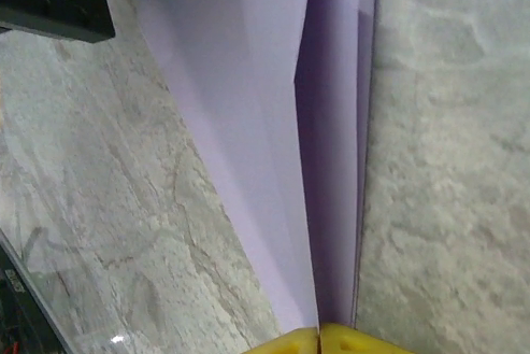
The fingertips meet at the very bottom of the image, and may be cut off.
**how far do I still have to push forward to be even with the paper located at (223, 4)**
about 5 centimeters

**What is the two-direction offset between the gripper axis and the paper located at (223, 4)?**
left by 3 centimeters, up by 7 centimeters

